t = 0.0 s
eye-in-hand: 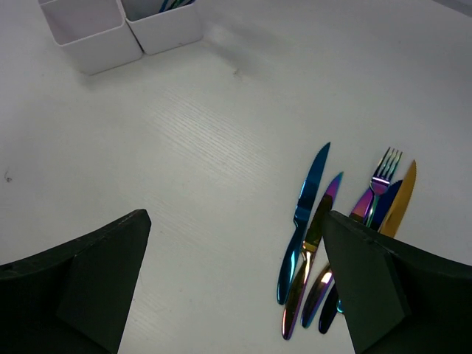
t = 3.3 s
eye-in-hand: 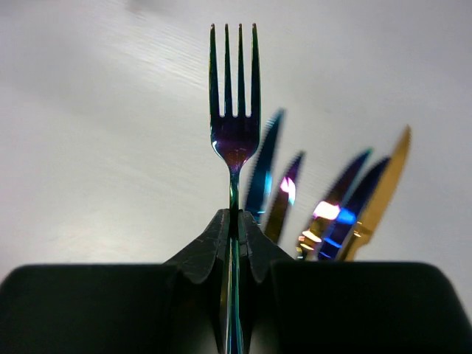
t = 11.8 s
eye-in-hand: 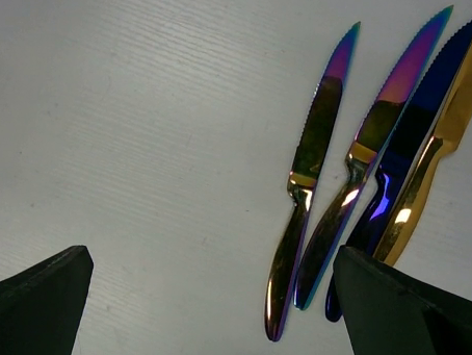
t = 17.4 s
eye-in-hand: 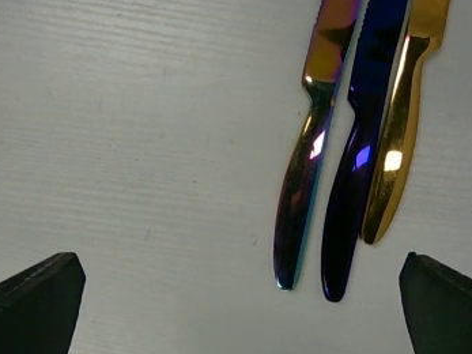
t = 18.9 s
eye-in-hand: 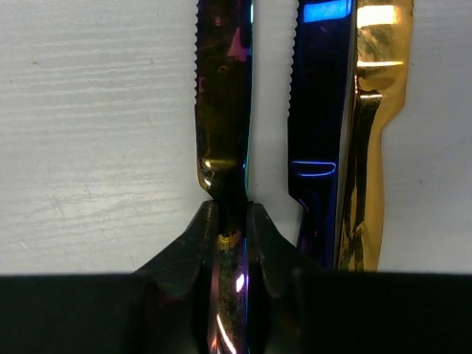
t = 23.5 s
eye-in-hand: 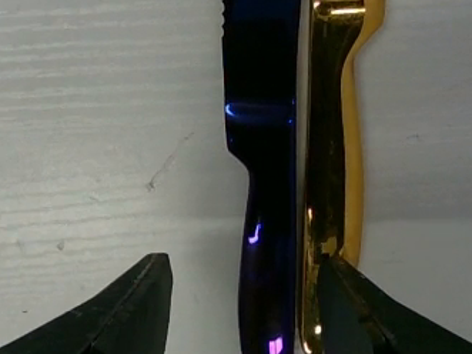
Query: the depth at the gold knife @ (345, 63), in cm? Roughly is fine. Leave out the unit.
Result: 14
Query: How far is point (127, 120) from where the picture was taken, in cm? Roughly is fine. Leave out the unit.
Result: 15
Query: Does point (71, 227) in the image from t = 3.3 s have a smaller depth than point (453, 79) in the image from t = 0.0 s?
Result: Yes.
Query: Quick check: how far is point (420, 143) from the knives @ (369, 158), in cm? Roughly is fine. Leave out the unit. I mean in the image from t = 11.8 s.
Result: 3
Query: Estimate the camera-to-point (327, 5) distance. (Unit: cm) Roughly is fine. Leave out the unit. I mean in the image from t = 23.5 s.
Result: 14
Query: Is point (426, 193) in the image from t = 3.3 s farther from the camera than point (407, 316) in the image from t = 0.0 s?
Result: Yes.
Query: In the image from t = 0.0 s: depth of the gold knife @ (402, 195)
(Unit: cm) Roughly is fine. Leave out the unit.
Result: 37
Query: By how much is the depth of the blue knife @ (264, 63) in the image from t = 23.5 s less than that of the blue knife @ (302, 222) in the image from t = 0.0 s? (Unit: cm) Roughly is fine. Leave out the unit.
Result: 22
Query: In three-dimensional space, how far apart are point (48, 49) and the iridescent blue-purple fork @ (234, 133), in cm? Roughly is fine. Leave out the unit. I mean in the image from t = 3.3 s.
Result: 22
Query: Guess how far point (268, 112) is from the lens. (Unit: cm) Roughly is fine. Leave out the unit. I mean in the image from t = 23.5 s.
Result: 15
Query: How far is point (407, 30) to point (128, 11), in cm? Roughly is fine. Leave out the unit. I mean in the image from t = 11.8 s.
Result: 19
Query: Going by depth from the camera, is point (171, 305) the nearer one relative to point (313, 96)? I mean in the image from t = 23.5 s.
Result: No.
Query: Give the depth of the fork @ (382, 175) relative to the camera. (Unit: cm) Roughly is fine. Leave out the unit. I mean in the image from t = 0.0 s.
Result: 37
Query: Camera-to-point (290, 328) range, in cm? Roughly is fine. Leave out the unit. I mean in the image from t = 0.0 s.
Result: 34
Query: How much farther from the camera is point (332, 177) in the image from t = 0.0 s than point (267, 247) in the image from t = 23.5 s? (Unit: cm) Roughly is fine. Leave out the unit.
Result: 22
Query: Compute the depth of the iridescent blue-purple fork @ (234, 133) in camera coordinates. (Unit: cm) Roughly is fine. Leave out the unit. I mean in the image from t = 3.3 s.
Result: 14
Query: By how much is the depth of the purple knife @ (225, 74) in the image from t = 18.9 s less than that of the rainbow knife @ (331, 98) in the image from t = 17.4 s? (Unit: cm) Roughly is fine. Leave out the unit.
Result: 14
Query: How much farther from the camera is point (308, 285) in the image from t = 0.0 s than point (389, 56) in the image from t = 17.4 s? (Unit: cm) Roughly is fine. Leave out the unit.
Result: 9
